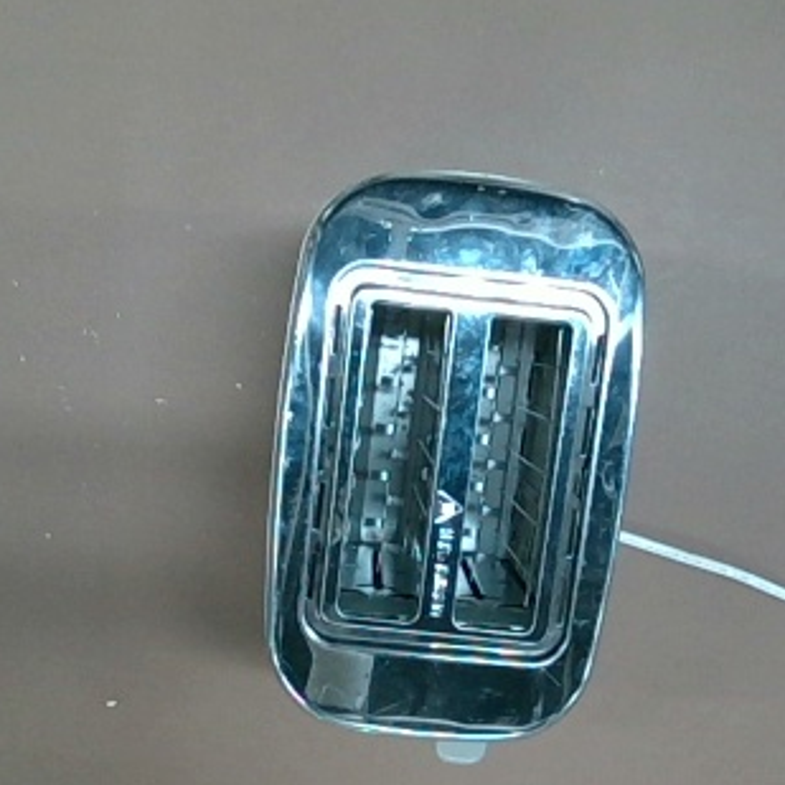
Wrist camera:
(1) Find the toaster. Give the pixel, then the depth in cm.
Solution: (456, 486), 43 centimeters
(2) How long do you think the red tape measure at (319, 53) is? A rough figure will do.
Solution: I don't see the red tape measure anywhere in the frame.
